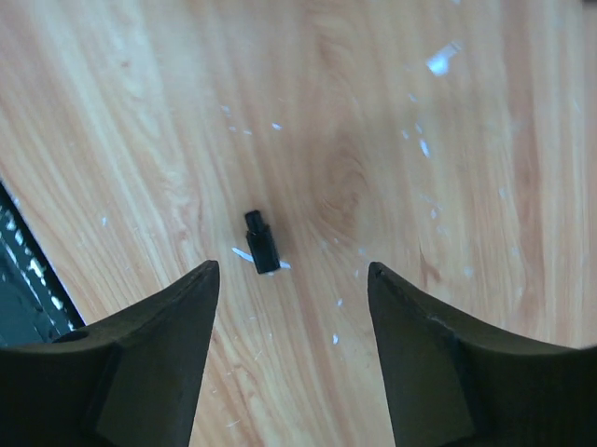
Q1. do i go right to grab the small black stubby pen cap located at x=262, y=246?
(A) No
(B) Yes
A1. (A)

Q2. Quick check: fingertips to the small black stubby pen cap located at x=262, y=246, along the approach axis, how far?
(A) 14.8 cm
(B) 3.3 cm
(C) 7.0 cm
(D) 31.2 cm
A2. (B)

